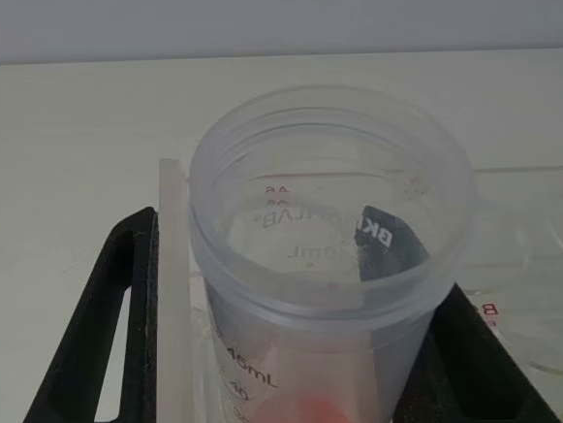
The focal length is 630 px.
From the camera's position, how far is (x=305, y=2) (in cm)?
32.2

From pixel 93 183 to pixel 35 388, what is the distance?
0.324ft

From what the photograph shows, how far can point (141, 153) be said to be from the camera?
0.275 metres

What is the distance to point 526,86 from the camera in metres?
0.330

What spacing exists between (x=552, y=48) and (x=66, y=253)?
0.281m

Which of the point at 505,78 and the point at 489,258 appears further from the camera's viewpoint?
the point at 505,78

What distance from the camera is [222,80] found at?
1.052 feet

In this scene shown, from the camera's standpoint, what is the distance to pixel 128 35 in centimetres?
31.8

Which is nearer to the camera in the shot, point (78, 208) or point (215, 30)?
point (78, 208)

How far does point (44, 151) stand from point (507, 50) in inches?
9.77

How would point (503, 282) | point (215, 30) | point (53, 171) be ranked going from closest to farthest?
point (503, 282) < point (53, 171) < point (215, 30)

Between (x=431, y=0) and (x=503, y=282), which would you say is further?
(x=431, y=0)

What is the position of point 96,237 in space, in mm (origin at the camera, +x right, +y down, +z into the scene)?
(-72, 10, 236)

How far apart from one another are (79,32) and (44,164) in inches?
3.35

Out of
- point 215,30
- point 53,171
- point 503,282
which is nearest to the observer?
point 503,282

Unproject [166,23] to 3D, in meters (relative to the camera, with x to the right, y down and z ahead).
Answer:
(-0.059, -0.094, 0.317)

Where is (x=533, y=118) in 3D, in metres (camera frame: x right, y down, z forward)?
(0.117, -0.043, 0.310)

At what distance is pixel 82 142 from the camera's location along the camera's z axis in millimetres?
278

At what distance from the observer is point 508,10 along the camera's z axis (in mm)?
343

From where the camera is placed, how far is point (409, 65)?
33.8 centimetres

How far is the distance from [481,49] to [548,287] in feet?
0.555

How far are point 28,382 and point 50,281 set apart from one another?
0.139 ft

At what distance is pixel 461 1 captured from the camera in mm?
335
